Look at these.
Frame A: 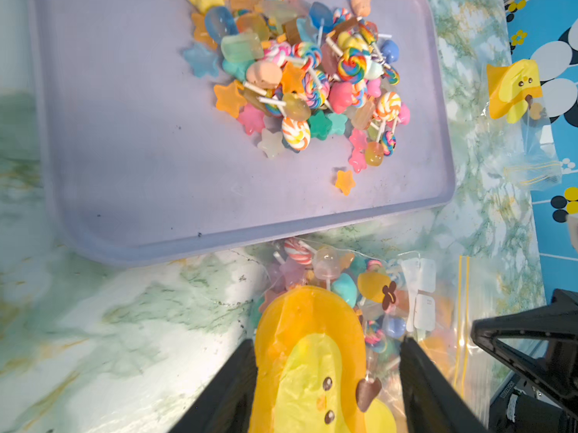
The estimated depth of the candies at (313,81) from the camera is 201 millimeters.
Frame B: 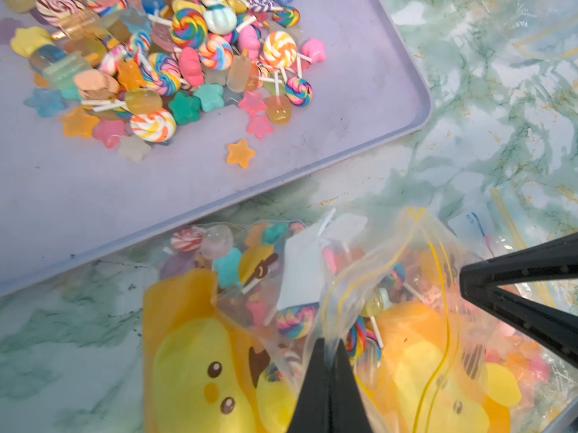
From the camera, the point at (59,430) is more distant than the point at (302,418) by 118 millimeters.
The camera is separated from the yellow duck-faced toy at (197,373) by 154 millimeters.
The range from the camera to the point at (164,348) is 161 millimeters.
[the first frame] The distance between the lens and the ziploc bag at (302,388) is 174 millimeters.
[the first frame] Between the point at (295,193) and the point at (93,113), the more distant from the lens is the point at (295,193).
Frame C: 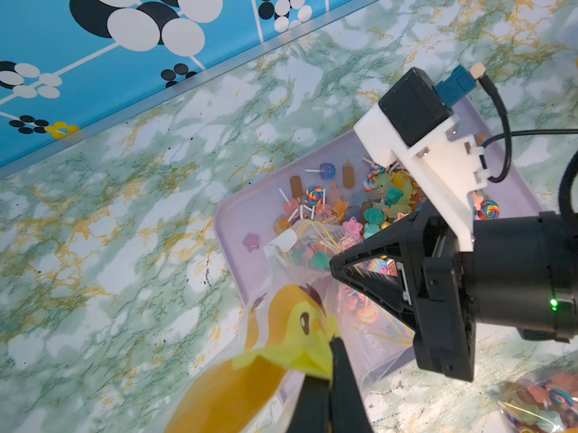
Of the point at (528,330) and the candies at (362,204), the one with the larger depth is the candies at (362,204).
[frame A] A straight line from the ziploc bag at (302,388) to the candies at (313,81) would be 208 millimeters long.
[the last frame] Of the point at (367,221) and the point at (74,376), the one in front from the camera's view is the point at (367,221).
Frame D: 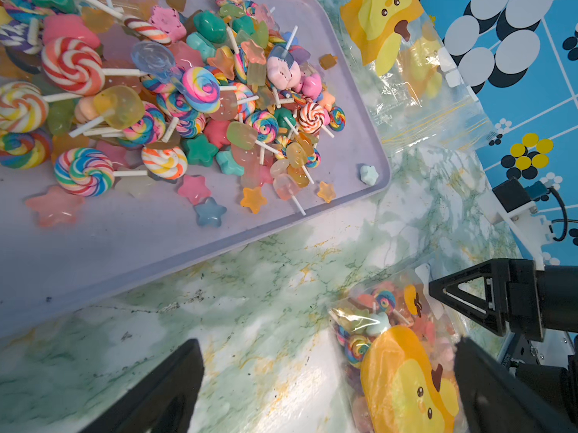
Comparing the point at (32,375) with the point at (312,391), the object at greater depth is the point at (312,391).
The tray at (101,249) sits 171 millimeters from the camera.
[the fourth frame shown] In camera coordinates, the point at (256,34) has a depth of 230 millimeters.
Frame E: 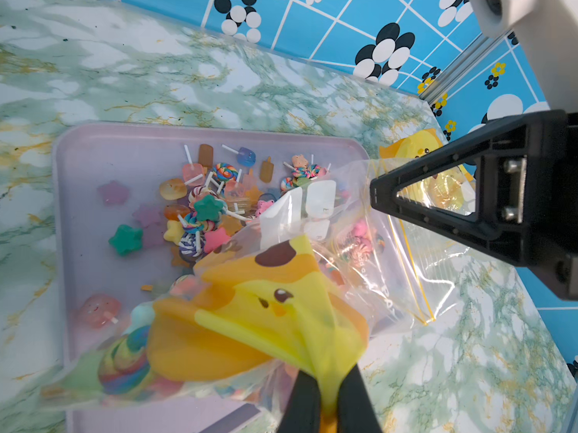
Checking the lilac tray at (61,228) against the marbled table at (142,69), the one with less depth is the lilac tray.
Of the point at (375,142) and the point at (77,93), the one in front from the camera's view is the point at (77,93).
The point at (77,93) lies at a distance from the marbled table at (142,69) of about 74 millimeters.
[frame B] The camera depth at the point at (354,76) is 245 millimeters.
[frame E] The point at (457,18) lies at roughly 531 millimeters from the camera.
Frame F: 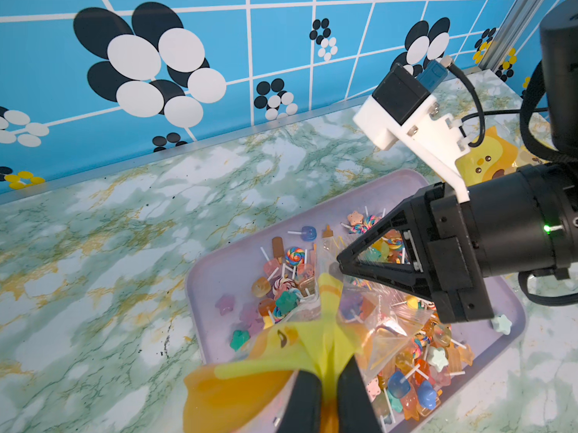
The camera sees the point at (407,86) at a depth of 151 millimeters.
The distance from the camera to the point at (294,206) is 400 millimeters.
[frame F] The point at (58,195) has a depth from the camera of 411 millimeters.
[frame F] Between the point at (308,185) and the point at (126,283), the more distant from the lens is the point at (308,185).
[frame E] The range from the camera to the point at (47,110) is 262 millimeters.
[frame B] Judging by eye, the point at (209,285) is 167 millimeters from the camera.
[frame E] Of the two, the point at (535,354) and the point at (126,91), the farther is the point at (535,354).
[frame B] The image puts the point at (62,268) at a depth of 184 millimeters.
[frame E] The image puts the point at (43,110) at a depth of 260 millimeters.
